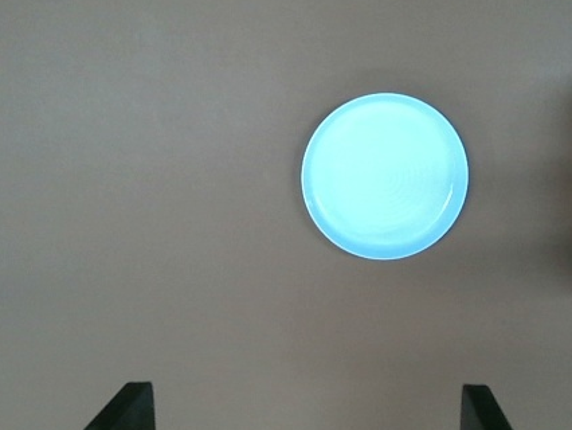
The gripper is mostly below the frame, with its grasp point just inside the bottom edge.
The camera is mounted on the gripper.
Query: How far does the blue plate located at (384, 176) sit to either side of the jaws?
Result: right: 60 millimetres
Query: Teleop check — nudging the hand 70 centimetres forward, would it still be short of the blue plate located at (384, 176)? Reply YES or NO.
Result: NO
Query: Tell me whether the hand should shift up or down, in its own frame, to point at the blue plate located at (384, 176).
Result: up
